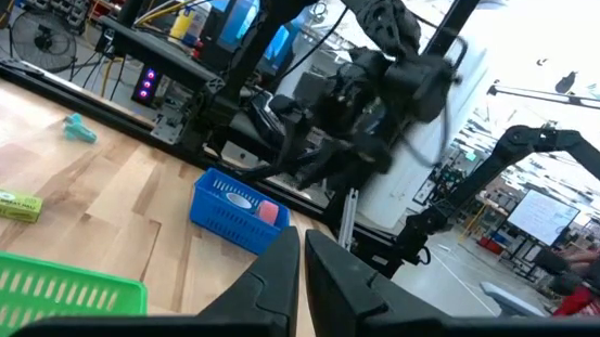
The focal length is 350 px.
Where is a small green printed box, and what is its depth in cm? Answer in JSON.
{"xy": [4, 204], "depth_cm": 36.7}
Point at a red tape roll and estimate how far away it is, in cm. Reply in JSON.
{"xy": [268, 209], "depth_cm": 64.2}
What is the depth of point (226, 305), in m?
0.06
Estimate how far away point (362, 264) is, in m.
0.08
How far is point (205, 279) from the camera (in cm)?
45.2
